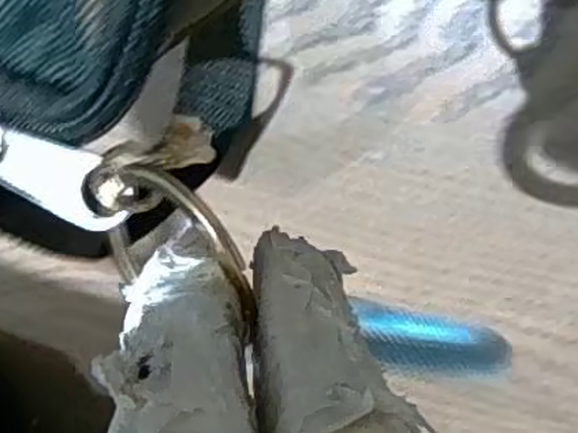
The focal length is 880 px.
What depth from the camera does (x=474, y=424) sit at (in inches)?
12.99

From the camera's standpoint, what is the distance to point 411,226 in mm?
302

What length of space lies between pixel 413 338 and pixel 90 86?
0.734ft

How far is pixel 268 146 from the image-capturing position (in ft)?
1.011

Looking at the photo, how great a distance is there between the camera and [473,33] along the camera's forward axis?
0.267m

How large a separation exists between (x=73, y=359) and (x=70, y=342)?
0.035ft

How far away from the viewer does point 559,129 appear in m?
0.270

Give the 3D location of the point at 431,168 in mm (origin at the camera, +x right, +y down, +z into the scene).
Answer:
(44, -14, 290)

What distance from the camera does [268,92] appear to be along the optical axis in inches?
11.79

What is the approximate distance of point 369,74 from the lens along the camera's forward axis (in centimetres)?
28.3

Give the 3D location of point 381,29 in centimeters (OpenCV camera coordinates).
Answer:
(2.7, -5.5, 27.6)

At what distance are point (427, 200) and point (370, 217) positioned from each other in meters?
0.021

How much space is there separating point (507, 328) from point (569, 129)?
0.073 metres

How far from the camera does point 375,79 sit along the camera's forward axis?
11.18 inches
